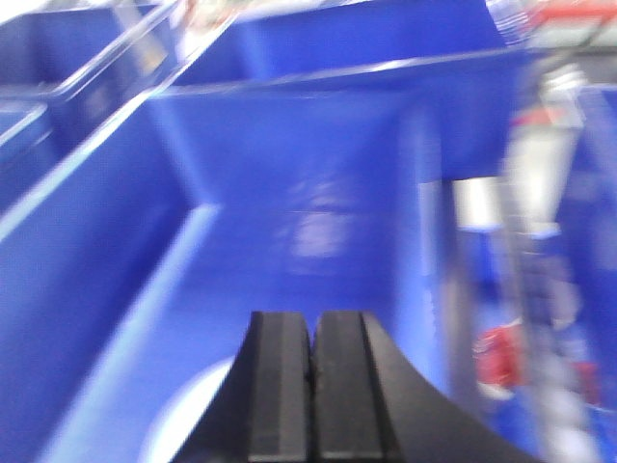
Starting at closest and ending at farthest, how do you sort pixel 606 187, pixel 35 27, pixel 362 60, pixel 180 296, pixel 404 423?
pixel 404 423
pixel 606 187
pixel 180 296
pixel 362 60
pixel 35 27

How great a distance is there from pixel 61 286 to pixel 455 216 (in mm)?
439

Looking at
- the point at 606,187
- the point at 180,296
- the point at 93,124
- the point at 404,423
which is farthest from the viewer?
the point at 93,124

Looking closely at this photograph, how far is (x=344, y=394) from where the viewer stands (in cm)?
8.6

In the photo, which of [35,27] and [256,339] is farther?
[35,27]

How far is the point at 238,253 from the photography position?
0.582 m

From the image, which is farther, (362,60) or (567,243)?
(362,60)

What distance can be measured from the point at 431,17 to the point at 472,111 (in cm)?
34.8

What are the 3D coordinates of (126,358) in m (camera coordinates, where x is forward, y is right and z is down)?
(0.463, -0.174, 0.138)

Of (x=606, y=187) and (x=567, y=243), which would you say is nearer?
(x=606, y=187)

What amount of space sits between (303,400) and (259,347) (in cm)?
1.9

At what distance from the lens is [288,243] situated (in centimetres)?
58.4

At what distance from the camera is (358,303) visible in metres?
0.492

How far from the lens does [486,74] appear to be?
0.541m

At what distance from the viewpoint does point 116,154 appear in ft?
1.694

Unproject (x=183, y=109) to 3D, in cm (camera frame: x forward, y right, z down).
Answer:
(56.6, -14.7, -12.5)

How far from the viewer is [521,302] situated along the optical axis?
496 mm

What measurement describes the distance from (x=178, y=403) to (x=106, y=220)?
0.682 ft

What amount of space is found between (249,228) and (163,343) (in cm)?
19.1

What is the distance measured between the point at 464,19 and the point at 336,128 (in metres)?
0.425

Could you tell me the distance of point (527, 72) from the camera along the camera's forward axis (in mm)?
530

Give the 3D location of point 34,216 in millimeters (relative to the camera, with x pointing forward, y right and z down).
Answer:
(411, -233, 1)

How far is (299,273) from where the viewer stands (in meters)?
0.540
